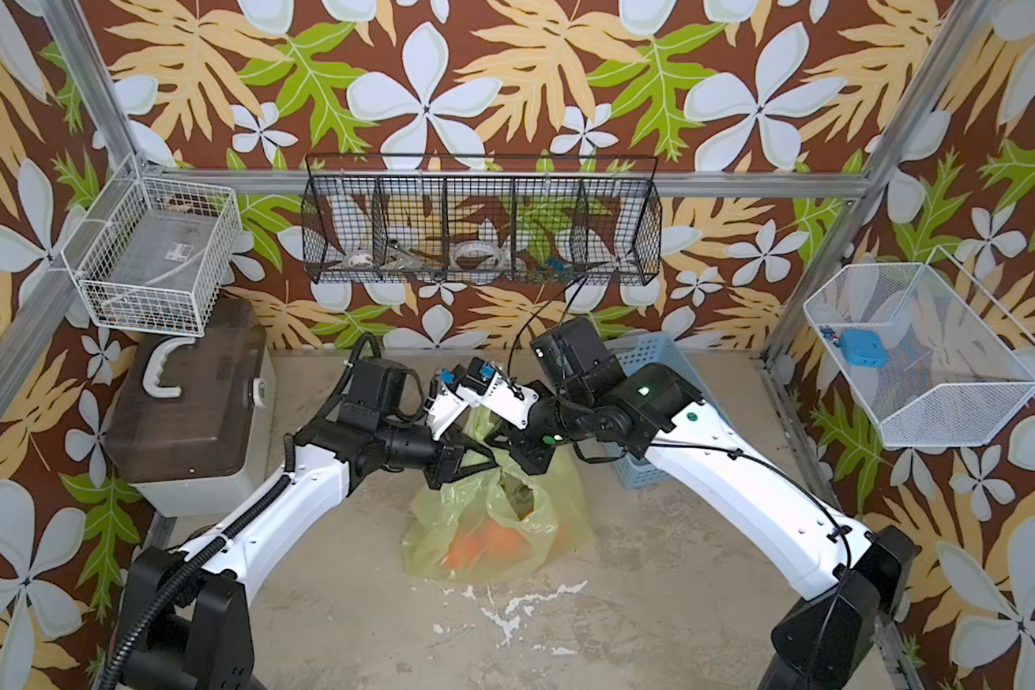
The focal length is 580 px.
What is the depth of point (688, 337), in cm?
124.3
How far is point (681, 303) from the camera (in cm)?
116.3
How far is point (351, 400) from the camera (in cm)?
66.8
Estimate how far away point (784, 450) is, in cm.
108.4
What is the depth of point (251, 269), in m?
1.105
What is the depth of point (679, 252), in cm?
107.7
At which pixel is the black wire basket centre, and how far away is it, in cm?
(448, 220), 98.8 cm
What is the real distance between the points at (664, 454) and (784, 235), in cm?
75.1
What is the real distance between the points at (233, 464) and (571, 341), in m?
0.580
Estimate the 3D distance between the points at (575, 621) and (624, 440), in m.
0.447
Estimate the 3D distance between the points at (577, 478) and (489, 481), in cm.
15.9
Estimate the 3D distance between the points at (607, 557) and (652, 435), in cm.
47.7
